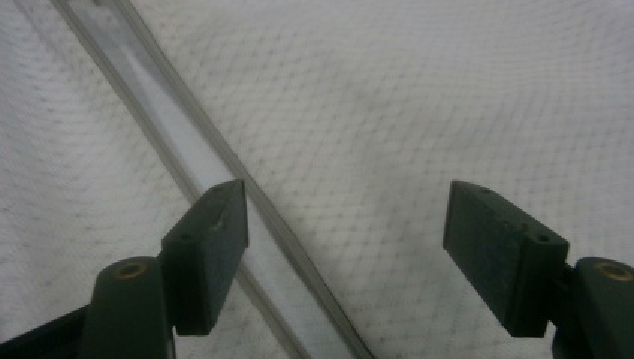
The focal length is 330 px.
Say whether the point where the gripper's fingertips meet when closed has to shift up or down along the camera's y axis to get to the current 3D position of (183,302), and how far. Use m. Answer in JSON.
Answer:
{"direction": "down", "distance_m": 0.020}

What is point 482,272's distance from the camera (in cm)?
8.3

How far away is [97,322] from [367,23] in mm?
190

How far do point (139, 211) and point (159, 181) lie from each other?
15mm

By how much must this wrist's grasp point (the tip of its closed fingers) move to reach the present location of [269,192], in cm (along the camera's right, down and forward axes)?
(-2.9, -0.1, 3.0)

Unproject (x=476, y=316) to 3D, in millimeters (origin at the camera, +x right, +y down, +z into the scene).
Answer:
(64, 55, 129)

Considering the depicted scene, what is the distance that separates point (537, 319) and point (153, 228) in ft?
0.44

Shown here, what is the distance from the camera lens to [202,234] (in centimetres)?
7.0

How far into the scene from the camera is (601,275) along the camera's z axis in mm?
62

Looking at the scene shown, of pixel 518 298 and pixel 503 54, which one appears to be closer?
pixel 518 298

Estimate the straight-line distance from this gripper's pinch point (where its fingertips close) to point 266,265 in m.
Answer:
0.04

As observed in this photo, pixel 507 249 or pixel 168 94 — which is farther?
pixel 168 94

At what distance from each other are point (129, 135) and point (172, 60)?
0.05 meters

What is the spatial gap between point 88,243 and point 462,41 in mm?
216

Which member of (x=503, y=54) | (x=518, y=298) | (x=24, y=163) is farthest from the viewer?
(x=503, y=54)

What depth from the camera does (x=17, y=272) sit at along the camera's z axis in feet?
0.41

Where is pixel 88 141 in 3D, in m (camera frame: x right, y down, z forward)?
(-0.106, -0.018, 0.150)

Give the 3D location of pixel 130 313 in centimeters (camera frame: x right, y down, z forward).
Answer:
(-3.1, 2.2, 5.4)

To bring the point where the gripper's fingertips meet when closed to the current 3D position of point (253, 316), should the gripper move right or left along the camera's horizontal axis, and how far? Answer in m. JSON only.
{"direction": "left", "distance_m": 0.033}

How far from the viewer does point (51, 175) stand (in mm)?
141

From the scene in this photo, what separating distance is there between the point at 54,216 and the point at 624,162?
0.26 metres

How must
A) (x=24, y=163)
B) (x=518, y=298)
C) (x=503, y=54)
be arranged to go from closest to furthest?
(x=518, y=298), (x=24, y=163), (x=503, y=54)

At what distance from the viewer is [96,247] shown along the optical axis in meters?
0.13

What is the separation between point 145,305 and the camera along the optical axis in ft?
0.18

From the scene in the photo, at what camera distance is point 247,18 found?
176mm

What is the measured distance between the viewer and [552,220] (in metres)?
0.15
